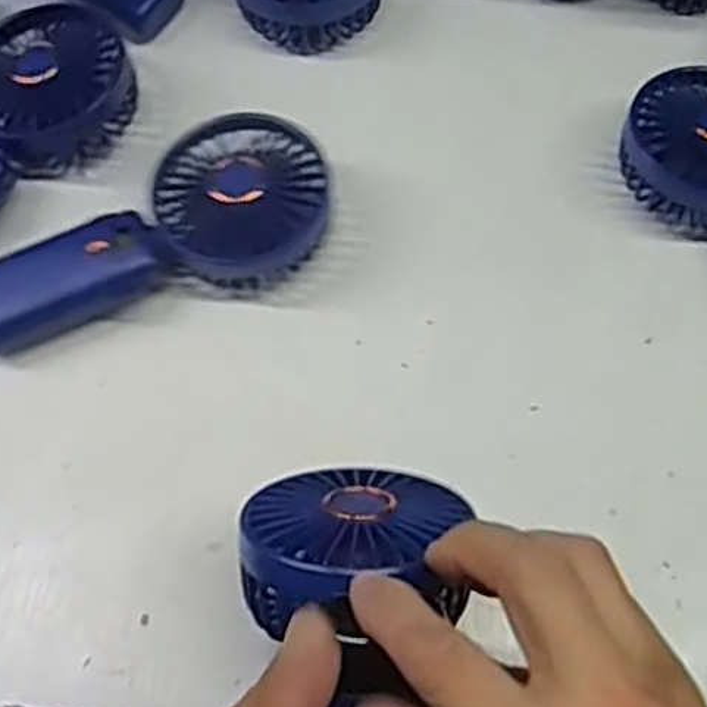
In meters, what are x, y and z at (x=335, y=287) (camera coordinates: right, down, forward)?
(-0.009, -0.034, 0.497)

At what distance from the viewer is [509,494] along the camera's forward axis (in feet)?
1.476

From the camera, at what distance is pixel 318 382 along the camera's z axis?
1.542ft

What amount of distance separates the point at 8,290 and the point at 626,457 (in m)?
0.302

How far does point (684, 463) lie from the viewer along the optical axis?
451 millimetres

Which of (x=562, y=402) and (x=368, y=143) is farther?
(x=368, y=143)

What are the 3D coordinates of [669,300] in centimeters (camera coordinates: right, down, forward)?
(16.1, -2.7, 48.6)

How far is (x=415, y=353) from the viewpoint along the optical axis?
0.478m

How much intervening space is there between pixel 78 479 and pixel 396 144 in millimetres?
246

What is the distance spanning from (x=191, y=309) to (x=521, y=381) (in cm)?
16.7

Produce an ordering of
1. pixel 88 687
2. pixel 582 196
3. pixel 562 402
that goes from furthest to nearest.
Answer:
1. pixel 582 196
2. pixel 562 402
3. pixel 88 687

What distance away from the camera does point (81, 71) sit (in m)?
0.508

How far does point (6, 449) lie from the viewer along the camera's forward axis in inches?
18.11

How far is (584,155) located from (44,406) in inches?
12.21

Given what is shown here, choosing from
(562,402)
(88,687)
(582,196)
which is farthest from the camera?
(582,196)

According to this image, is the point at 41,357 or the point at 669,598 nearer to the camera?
the point at 669,598

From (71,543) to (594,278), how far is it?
0.927 ft

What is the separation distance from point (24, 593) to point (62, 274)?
146 mm

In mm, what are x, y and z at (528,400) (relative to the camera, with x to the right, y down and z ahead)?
(84, 22, 466)

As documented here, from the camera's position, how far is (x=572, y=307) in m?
0.487

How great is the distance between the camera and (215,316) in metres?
0.488

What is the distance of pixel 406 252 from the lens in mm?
508

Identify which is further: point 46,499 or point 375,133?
point 375,133
